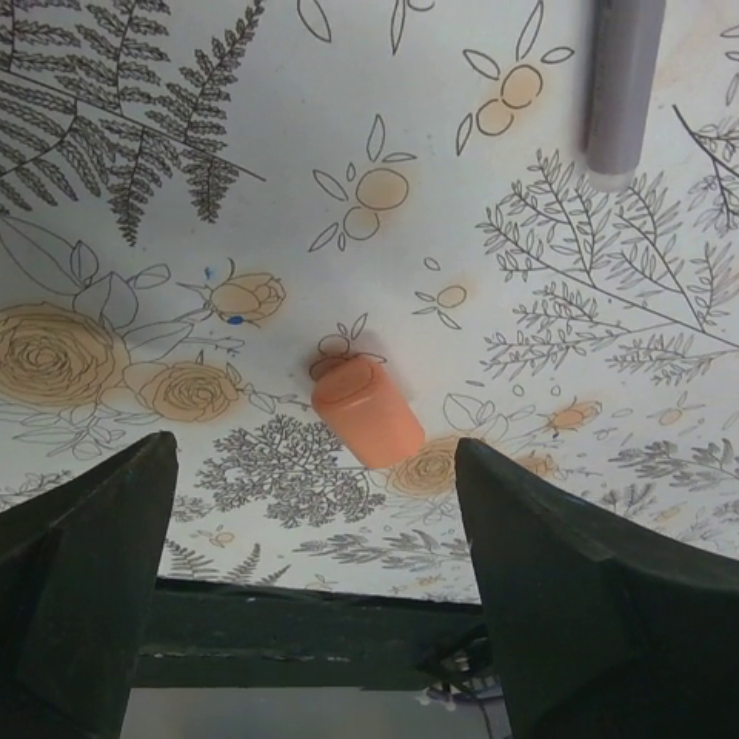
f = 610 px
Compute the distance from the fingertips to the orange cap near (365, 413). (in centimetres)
The distance separating the orange cap near (365, 413) from the fingertips is 3.3 cm.
